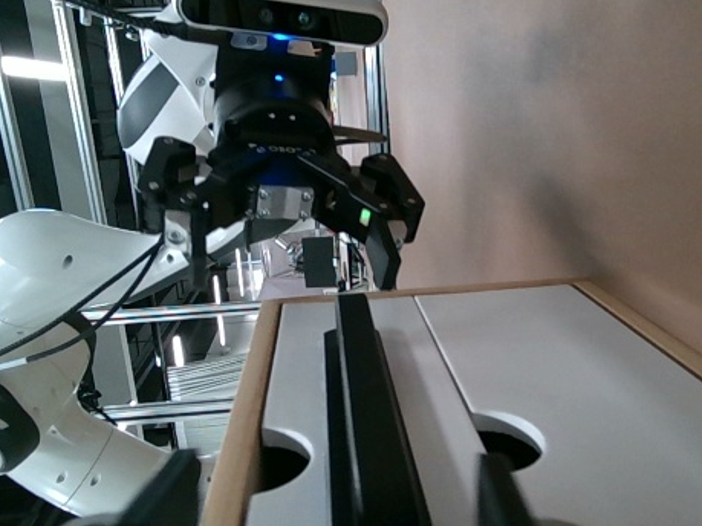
Need the left-right offset of the handle near [377, 471] wrt the fingertips. [mm] Tell me briefly. -> From here, 10 mm right.
Up or down, and how much, to bring the fingers in line with the handle near [377, 471] in the wrist camera picture in mm? Tell me briefly. -> 11 mm up relative to the gripper axis.
